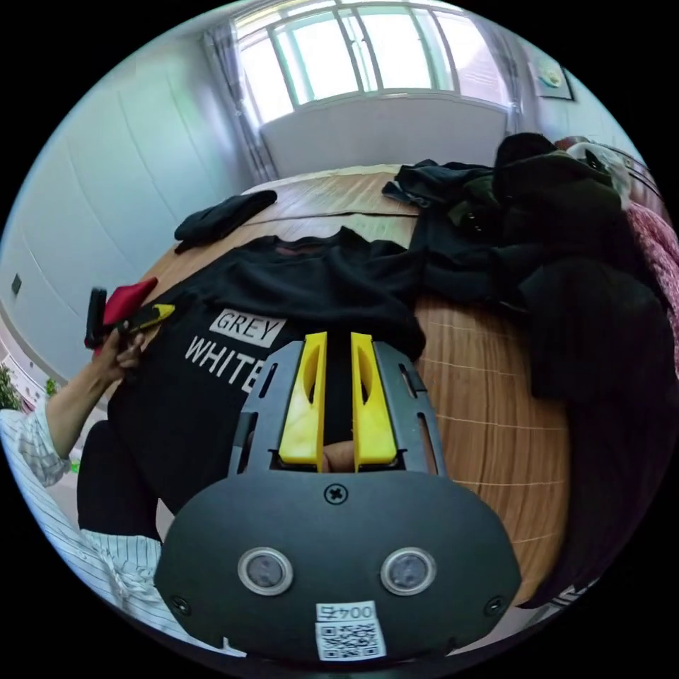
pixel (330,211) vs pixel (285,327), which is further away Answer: Pixel (330,211)
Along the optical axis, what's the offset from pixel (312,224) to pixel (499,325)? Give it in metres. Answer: -0.289 m
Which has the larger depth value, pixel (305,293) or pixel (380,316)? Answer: Pixel (305,293)
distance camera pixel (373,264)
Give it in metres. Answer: 0.346 m
